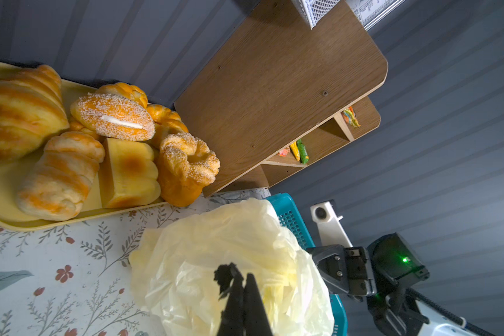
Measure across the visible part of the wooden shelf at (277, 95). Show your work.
Actual size ~ 41.3 cm
Endpoints: (239, 26), (314, 162)
Size in pixels = sqrt((314 - 239)**2 + (162 - 26)**2) = 155 px
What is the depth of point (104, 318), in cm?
24.0
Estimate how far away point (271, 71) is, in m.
0.367
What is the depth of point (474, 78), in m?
0.498
